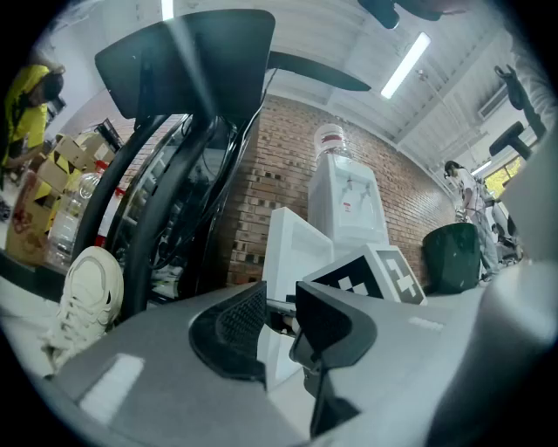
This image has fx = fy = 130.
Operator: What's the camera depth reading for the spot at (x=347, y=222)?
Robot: 0.490 m
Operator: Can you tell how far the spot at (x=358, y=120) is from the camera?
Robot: 1.677 m
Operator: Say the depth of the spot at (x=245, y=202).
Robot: 0.802 m
